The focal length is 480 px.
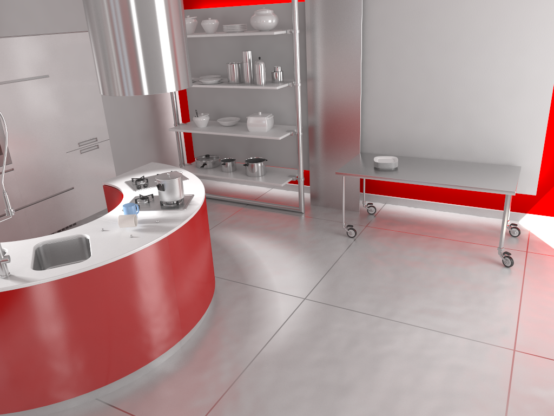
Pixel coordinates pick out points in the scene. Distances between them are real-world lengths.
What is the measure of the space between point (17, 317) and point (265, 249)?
247cm

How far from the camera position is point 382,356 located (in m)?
3.12

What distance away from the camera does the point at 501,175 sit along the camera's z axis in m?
4.21

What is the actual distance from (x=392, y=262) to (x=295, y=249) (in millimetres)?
917

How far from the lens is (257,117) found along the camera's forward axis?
16.9 feet

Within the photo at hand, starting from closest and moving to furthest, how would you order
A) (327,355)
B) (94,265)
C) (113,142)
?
(94,265), (327,355), (113,142)

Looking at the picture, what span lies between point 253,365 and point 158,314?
2.27ft

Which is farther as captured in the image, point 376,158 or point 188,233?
point 376,158

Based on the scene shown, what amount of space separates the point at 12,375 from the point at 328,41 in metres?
3.94

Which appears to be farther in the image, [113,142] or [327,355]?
[113,142]

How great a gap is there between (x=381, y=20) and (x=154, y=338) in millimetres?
3537

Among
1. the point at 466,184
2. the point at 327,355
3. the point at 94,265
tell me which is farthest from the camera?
the point at 466,184

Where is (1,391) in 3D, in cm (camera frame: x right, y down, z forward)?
(-151, 101, 264)

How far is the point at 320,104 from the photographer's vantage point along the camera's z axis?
5131mm

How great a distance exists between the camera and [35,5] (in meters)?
4.53

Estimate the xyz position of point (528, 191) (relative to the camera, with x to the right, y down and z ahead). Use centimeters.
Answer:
(237, -16, 452)

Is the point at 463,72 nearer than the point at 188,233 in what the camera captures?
No

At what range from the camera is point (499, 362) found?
3.01 m

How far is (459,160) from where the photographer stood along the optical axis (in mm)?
4716

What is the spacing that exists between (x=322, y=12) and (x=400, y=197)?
2173 mm

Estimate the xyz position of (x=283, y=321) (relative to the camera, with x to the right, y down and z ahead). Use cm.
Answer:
(5, 83, 353)

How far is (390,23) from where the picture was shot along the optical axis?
15.0ft

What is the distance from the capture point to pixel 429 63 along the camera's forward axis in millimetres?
4533
